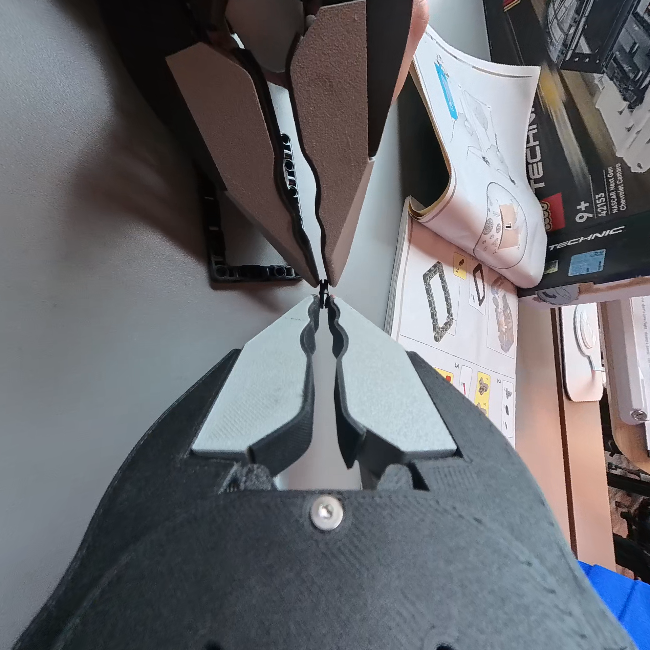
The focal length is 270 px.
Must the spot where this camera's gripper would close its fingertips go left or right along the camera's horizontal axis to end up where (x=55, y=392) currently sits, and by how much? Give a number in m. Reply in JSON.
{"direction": "left", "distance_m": 0.104}

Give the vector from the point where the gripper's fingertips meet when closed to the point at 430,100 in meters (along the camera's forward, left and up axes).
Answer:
(0.059, -0.082, 0.160)

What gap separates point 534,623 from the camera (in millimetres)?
38

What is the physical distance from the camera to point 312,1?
0.272 feet

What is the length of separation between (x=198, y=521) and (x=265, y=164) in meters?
0.112

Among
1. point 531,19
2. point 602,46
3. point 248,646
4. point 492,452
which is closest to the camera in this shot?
point 248,646

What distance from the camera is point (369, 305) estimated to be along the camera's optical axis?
200 mm

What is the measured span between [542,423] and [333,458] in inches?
12.26

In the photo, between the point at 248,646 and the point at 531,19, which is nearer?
the point at 248,646

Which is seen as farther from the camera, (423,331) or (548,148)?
(548,148)

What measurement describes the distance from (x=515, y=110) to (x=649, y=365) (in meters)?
0.324

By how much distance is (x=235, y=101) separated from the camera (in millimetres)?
93

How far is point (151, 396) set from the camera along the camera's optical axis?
122 millimetres

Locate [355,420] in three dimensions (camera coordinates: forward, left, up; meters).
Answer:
(0.071, -0.008, -0.025)

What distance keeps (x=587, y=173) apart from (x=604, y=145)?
0.025 m

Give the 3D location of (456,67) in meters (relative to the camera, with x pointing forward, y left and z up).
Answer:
(0.286, -0.138, 0.270)

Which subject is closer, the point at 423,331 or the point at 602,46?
the point at 423,331

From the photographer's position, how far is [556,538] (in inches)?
1.97

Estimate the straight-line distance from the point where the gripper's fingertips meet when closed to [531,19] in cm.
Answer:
43.3

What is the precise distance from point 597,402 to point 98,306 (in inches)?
25.90

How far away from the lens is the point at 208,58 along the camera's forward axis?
0.086m

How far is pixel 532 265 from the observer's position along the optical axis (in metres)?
0.280

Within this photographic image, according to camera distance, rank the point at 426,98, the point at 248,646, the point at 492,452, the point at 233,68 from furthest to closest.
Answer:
the point at 426,98 > the point at 233,68 > the point at 492,452 > the point at 248,646

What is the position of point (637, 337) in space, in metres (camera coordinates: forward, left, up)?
(0.306, -0.351, -0.014)

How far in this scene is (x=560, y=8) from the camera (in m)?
0.288

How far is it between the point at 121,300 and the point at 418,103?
0.293 metres

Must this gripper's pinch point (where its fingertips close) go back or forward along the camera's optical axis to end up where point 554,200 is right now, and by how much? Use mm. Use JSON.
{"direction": "forward", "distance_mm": 155}
